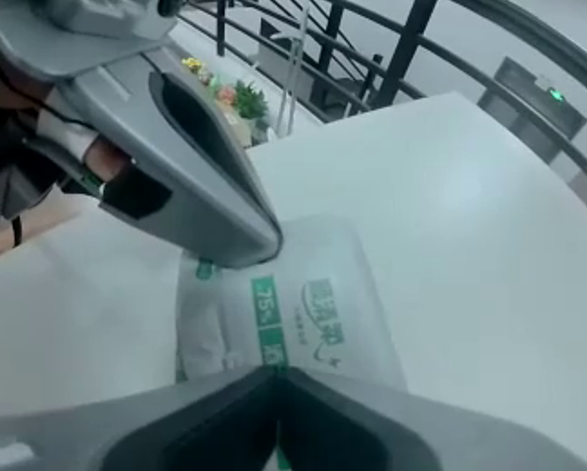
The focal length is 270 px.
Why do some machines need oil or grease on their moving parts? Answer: Oil or grease reduces friction, so the parts move smoothly and wear out more slowly.
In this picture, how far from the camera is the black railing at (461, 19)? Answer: ~342 cm
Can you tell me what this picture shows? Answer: A gray gripper-like device reaches over a white tabletop toward a whitish plastic pack with green lettering, with black railings and some colorful flowers or plants in the background.
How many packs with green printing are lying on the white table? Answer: There is one pack with green printing on the table.
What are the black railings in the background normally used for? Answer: They are normally used to keep people from falling over an edge and to give them something to hold.
